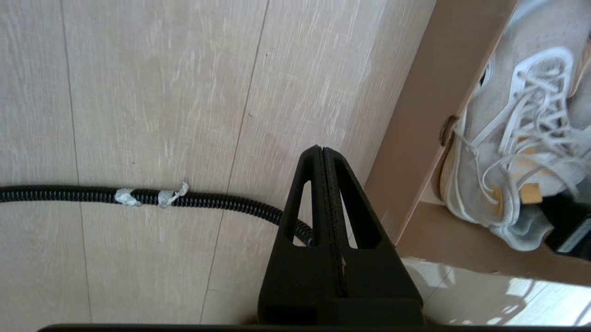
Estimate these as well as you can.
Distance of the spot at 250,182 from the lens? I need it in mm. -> 433
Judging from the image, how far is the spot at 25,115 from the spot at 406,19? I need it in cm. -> 48.2
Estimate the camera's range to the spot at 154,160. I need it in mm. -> 414
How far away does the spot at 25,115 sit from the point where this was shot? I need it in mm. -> 383
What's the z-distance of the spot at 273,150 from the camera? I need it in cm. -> 40.7
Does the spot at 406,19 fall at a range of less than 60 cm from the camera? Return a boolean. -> True
